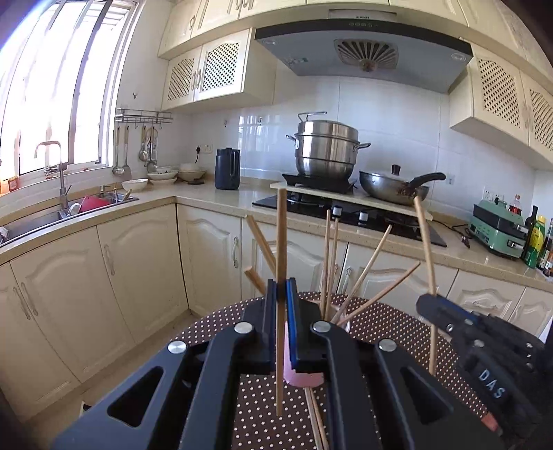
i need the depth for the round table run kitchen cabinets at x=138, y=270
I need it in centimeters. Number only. 82.5
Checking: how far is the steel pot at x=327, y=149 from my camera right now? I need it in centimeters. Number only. 79.3
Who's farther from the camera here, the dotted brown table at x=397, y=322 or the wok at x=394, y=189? wok
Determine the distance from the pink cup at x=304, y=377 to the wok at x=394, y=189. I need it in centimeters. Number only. 68.9
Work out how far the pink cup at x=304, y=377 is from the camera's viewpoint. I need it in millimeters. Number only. 239
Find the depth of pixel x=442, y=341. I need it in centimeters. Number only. 30.4
